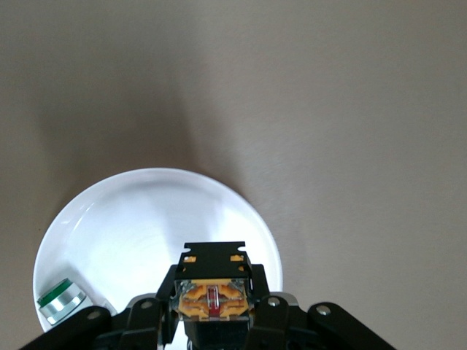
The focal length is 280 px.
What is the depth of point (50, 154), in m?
0.210
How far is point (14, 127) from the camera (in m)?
0.206
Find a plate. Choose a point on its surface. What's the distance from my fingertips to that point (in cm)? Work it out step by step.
Where the fingertips would meet: at (216, 278), depth ≈ 16.4 cm
Plate: at (115, 240), depth ≈ 22.1 cm
Ahead = object depth − fingertip depth = 22.1 − 16.4 = 5.7 cm
Right of the fingertips ≈ -8.3 cm
Down from the fingertips ≈ -0.9 cm
Total distance = √(ahead² + right² + down²) = √(5.7² + (-8.3)² + (-0.9)²) = 10.1 cm
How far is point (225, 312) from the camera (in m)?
0.123
